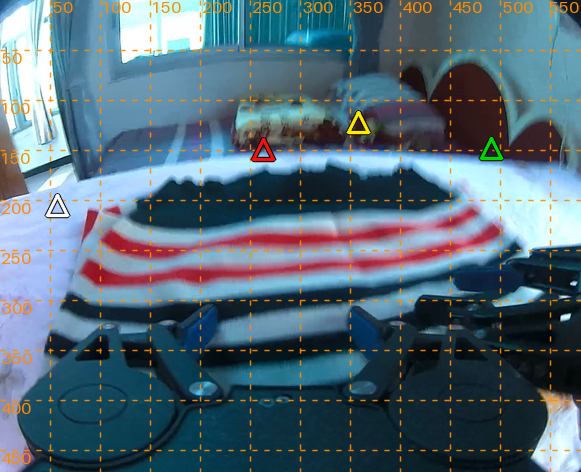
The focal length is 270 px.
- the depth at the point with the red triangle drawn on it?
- 41.8 in or so.
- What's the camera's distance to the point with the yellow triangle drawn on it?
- It's roughly 45.9 in from the lens.
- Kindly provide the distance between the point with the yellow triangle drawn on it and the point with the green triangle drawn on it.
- It comes to 28.3 in.
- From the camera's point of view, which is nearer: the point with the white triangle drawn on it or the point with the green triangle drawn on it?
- The point with the white triangle drawn on it, it seems.
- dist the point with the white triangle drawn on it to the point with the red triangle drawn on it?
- It comes to 34.6 in.
